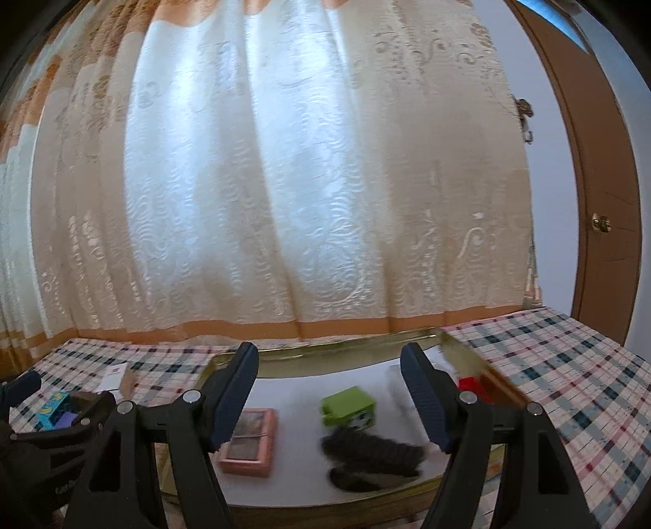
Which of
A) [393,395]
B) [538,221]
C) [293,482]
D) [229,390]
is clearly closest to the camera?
[229,390]

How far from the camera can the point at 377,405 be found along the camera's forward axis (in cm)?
23.5

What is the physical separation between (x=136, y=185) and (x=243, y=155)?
20.3 centimetres

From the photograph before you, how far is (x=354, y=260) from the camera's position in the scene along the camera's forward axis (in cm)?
36.9

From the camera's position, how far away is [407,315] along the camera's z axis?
40.6 cm

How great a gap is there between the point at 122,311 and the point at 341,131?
52.2 cm

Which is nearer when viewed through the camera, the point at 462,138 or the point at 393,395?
the point at 393,395

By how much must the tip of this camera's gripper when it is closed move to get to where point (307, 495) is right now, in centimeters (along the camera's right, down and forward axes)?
(-1.7, 12.4, 0.6)

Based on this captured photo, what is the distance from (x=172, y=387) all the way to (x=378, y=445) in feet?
0.93

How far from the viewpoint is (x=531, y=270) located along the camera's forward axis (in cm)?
42.8

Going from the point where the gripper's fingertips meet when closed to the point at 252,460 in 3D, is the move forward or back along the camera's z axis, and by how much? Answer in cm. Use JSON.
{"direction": "forward", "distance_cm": 2.3}

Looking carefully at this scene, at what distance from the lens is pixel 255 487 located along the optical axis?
0.457ft

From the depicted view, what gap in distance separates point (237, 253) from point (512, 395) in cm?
39.1

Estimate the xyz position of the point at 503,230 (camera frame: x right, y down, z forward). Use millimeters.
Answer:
(311, -89, 357)

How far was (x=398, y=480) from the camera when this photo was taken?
122 mm

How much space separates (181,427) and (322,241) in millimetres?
325

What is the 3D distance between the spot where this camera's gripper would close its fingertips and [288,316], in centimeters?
27.8

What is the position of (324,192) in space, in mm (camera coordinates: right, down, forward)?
(-6, -125, 340)

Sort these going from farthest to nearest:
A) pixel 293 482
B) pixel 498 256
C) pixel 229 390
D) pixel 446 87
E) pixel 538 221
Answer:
1. pixel 538 221
2. pixel 498 256
3. pixel 446 87
4. pixel 293 482
5. pixel 229 390

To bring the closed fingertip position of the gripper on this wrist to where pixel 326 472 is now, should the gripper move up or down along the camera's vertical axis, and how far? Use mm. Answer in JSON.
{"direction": "down", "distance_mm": 117}

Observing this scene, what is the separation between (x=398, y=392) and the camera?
24.9 cm

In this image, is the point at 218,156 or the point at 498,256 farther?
the point at 498,256

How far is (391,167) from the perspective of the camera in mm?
343

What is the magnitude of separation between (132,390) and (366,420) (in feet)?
1.06

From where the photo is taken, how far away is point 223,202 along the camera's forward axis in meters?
0.34

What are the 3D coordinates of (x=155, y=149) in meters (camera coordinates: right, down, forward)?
(-0.302, -0.230, 0.315)
